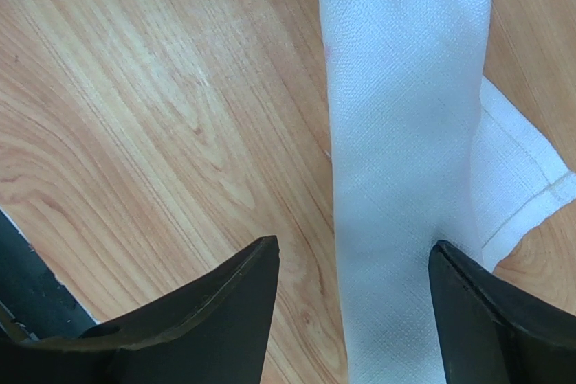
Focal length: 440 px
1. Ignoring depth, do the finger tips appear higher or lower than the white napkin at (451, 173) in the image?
Lower.
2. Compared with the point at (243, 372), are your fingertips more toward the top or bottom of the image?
Top.
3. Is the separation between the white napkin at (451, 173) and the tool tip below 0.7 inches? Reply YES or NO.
NO.
